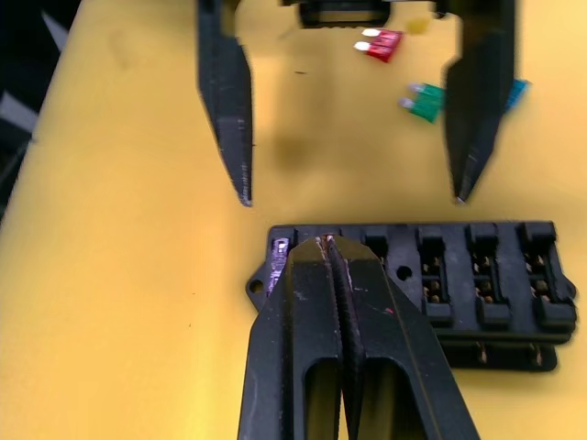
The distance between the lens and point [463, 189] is 118 mm.
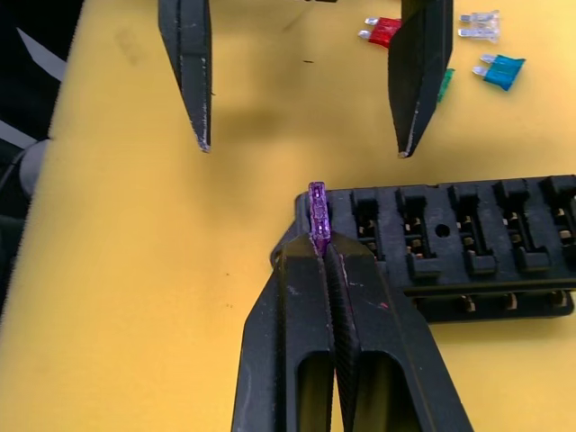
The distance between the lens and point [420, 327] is 65 mm.
